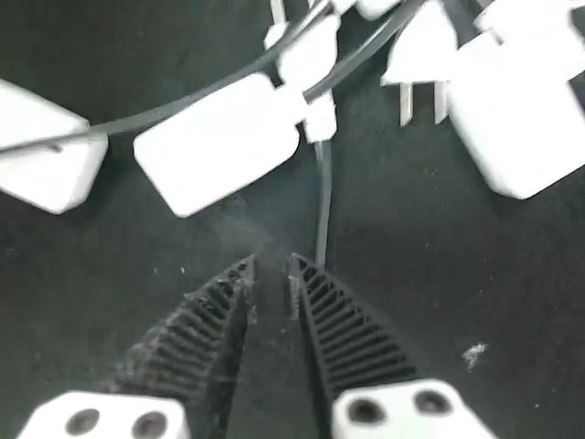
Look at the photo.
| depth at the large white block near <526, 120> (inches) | 5.5 |
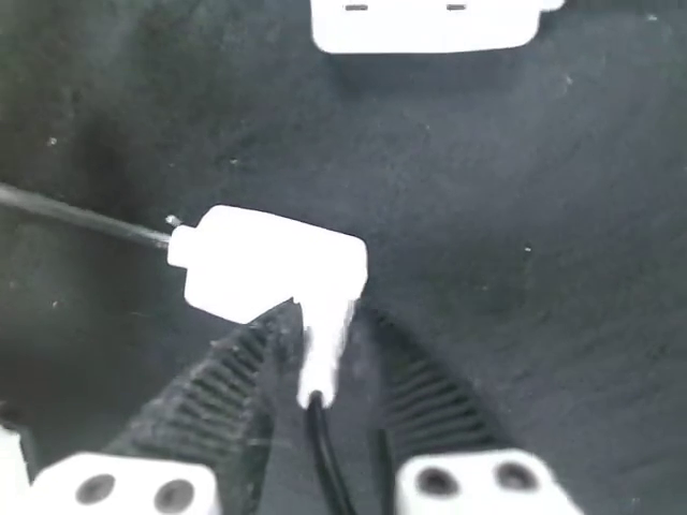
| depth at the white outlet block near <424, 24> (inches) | 4.3 |
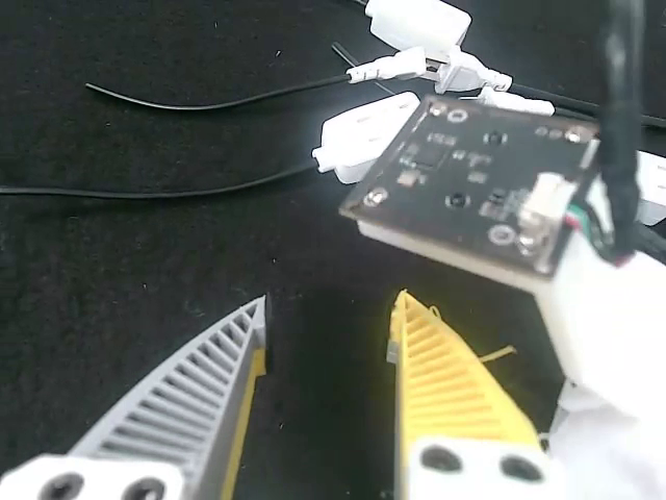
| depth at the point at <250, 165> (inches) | 8.5 |
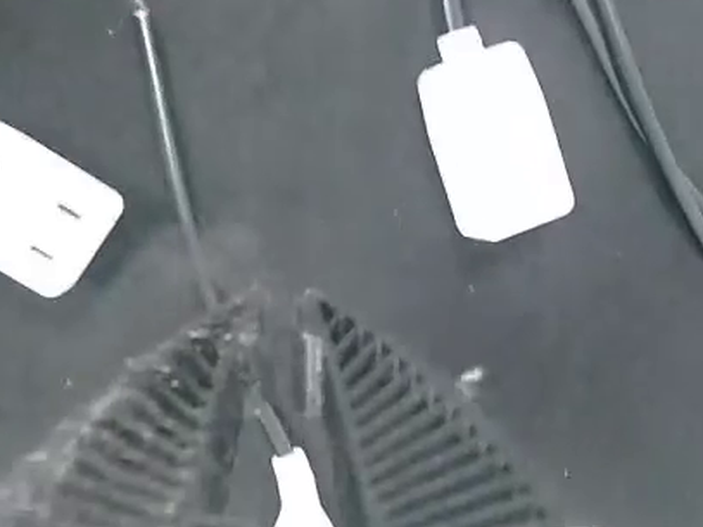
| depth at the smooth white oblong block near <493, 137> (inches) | 8.6 |
